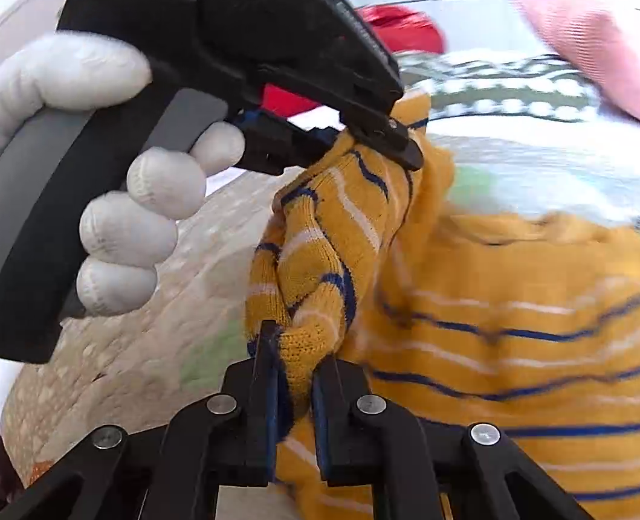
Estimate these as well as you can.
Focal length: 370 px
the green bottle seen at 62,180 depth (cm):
No green bottle in this image
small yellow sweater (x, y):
567,349
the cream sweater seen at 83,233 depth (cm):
No cream sweater visible
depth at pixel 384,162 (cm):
17.5
